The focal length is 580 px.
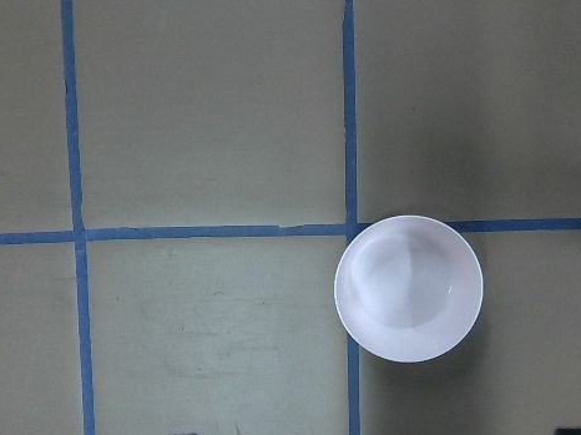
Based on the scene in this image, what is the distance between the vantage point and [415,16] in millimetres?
486

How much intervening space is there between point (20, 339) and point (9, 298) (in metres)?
0.039

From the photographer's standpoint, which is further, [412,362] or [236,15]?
[236,15]

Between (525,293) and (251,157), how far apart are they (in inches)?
10.54

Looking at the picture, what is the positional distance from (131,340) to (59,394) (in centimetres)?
8.4

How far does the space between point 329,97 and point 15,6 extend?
0.281 m

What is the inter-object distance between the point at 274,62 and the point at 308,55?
2.9cm

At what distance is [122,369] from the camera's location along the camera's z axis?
0.528 meters

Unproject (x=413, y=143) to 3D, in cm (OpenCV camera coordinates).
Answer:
(10.6, -6.3, 49.3)

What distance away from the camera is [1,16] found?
51.7cm

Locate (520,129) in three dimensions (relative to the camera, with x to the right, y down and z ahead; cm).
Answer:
(19.7, -7.6, 48.4)

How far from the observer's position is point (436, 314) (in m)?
0.493

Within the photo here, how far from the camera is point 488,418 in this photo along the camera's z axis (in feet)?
1.644

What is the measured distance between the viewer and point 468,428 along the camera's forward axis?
0.503 meters

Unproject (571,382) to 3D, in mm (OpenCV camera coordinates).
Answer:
(249, 146, 493)

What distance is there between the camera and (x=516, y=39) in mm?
480

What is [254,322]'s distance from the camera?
0.514 meters

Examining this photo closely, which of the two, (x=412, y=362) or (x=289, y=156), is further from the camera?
(x=289, y=156)

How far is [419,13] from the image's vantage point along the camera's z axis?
0.486m

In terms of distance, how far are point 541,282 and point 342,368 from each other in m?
0.191
